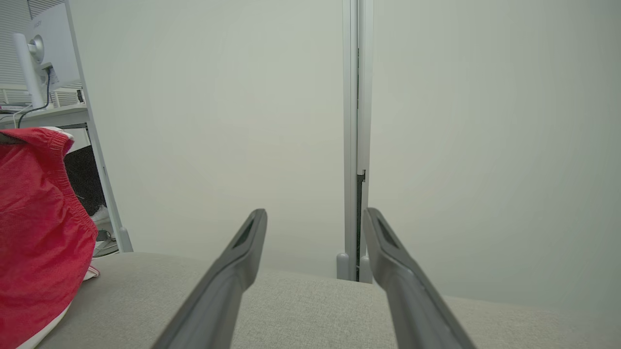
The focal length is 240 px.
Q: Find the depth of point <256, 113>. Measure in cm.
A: About 70 centimetres.
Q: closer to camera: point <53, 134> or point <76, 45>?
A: Point <53, 134>.
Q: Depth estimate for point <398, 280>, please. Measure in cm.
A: About 7 centimetres.
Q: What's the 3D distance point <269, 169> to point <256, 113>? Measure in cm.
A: About 17 centimetres.
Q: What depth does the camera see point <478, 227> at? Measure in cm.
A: About 60 centimetres.
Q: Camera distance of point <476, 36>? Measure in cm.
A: About 49 centimetres.
